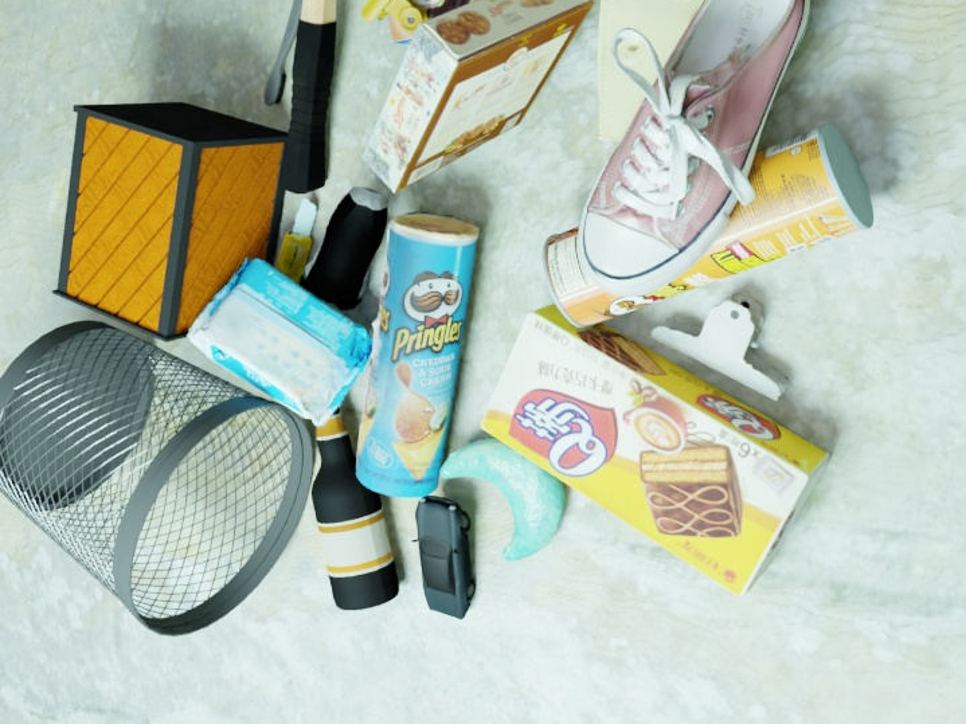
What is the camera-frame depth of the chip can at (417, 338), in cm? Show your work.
Edges: (435, 215), (392, 496)
Physical size across the view ≈ 23.4 cm
Size in pixels = sqrt((435 - 392)^2 + (496 - 215)^2) = 284 px
Focal length ≈ 1230 px
Depth = focal length * physical size / size in pixels = 1230 * 23.4 / 284 = 101.3 cm
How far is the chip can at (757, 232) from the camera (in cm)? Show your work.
Edges: (549, 282), (862, 172)
Physical size across the view ≈ 23.4 cm
Size in pixels = sqrt((862 - 549)^2 + (282 - 172)^2) = 332 px
Depth = focal length * physical size / size in pixels = 1230 * 23.4 / 332 = 86.7 cm
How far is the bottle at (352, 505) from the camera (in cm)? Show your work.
Edges: (329, 419), (371, 607)
Physical size across the view ≈ 16.9 cm
Size in pixels = sqrt((371 - 329)^2 + (607 - 419)^2) = 193 px
Depth = focal length * physical size / size in pixels = 1230 * 16.9 / 193 = 107.7 cm
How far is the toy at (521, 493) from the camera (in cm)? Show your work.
Edges: (470, 442), (549, 543)
Physical size across the view ≈ 10.4 cm
Size in pixels = sqrt((549 - 470)^2 + (543 - 442)^2) = 128 px
Depth = focal length * physical size / size in pixels = 1230 * 10.4 / 128 = 99.9 cm
